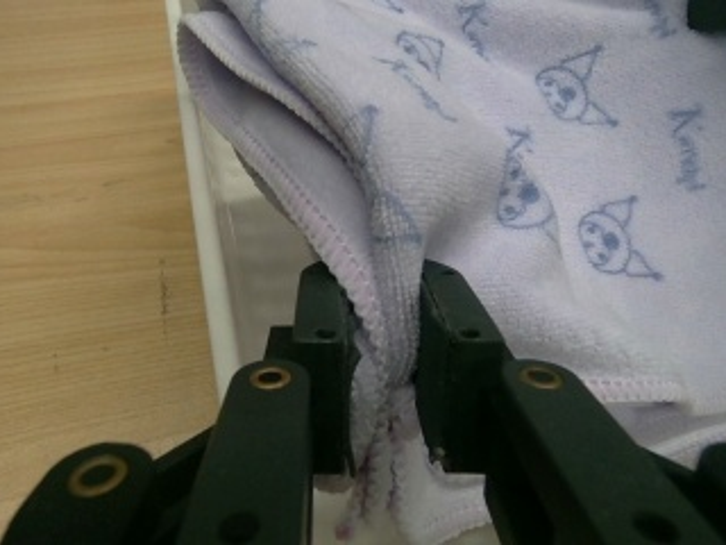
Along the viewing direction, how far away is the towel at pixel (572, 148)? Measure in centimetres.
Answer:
about 16.9 cm
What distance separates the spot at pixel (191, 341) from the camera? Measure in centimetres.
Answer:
about 19.6 cm
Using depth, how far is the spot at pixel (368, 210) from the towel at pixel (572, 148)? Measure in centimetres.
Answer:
about 10.5 cm
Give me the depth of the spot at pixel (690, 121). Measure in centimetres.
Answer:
about 17.4 cm
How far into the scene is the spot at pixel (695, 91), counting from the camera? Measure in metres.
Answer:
about 0.173 m
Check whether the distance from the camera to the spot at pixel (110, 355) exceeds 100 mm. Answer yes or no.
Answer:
yes
